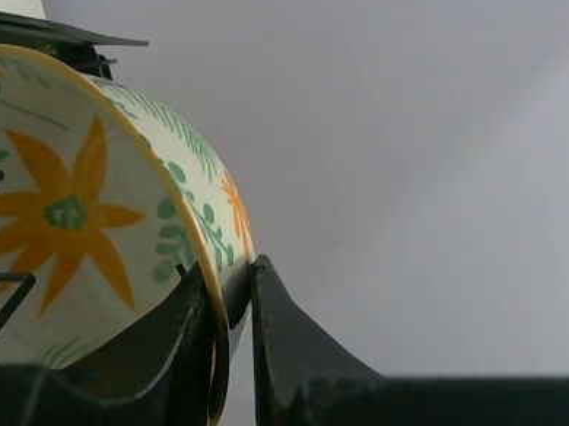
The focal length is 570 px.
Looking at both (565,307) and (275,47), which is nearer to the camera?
(275,47)

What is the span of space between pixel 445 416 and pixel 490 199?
840mm

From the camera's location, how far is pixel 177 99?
0.746m

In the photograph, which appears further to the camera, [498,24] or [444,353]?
[444,353]

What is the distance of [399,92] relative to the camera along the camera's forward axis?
0.779 m

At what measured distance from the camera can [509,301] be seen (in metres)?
0.863

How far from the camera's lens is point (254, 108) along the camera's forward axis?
30.11 inches

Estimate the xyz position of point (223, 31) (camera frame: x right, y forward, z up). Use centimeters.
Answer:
(-7.9, 73.3, 23.7)

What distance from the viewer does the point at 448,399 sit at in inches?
1.32

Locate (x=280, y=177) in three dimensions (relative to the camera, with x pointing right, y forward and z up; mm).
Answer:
(-6, 793, 50)

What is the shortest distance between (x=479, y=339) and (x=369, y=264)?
211 millimetres

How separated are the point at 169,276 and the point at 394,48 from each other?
66.5 cm

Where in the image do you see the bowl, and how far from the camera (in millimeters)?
[62, 216], 182 millimeters

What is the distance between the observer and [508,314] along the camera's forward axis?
2.847 ft

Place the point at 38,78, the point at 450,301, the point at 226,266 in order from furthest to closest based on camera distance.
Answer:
the point at 450,301, the point at 38,78, the point at 226,266

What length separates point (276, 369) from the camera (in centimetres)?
7.8

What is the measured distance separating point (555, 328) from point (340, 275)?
0.344 meters

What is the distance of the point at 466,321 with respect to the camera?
867mm
